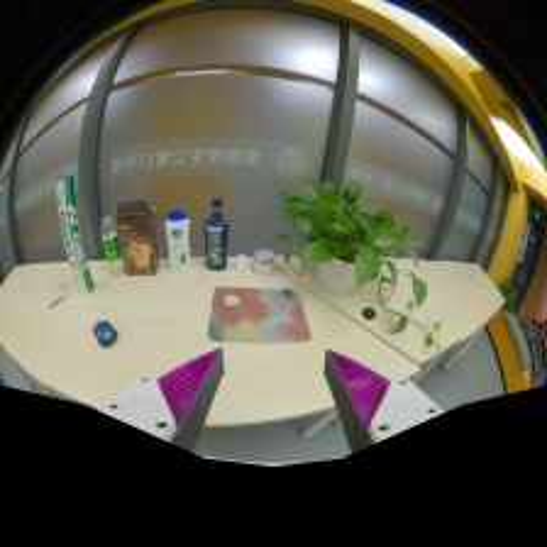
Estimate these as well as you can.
(1) Find the distance between the spot at pixel (172, 223) and the camera. Roughly is fine. Tell me briefly.
Solution: The spot at pixel (172, 223) sits about 0.58 meters away.
(2) Find the white pot. Give the pixel, then the depth in metres.
Solution: (338, 277), 0.65 meters
(3) Guess how far the pale table located at (172, 330) is from the lens. Roughly is fine. Tell me briefly.
Solution: That's 0.47 meters.
(4) Could you estimate how far the small dark mouse is from the camera? Roughly is fine. Tell me briefly.
Solution: It's about 0.37 meters away.
(5) Compute the depth of the spot at pixel (128, 316) in camera coordinates. Roughly is fine. Tell me briefly.
Solution: Its depth is about 0.47 meters.
